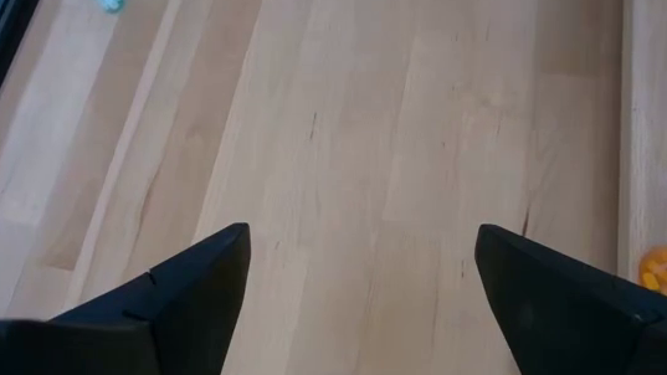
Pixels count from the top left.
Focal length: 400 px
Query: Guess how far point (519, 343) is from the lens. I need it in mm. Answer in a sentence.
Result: As far as I can tell, point (519, 343) is 89 millimetres from the camera.
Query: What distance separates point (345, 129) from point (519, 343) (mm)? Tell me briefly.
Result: The distance of point (345, 129) from point (519, 343) is about 245 millimetres.
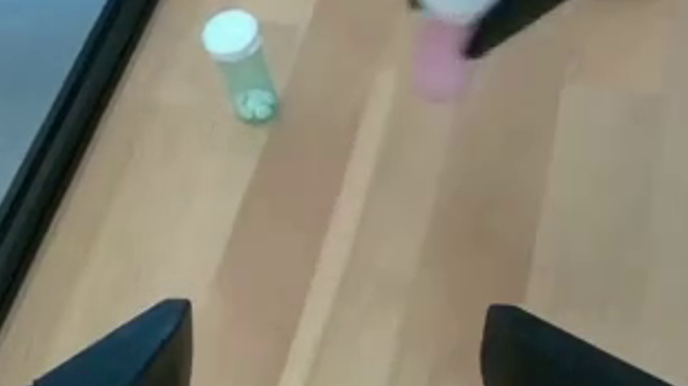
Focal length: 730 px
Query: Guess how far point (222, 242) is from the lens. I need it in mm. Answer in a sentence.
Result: As far as I can tell, point (222, 242) is 359 millimetres from the camera.
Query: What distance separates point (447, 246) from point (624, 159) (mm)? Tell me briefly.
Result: The distance of point (447, 246) from point (624, 159) is about 94 millimetres.
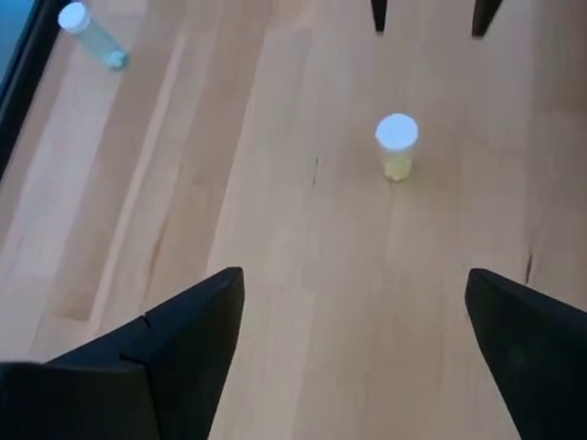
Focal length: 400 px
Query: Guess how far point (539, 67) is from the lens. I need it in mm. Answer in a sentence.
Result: As far as I can tell, point (539, 67) is 303 millimetres from the camera.
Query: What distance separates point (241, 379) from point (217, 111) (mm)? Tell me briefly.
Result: The distance of point (241, 379) from point (217, 111) is about 231 millimetres.
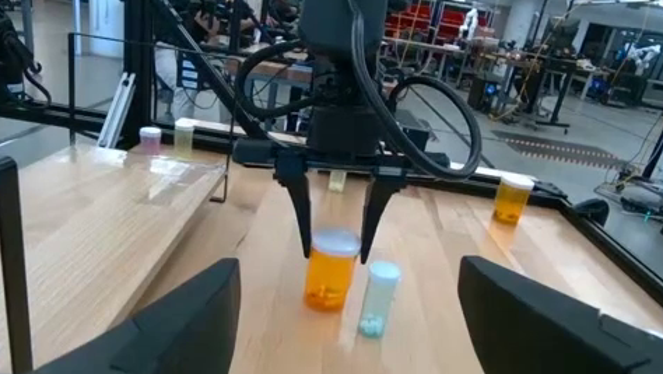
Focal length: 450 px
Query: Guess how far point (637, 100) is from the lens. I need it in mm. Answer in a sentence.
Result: As far as I can tell, point (637, 100) is 4563 millimetres from the camera.
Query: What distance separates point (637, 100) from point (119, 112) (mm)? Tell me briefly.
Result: The distance of point (637, 100) from point (119, 112) is about 5176 millimetres.
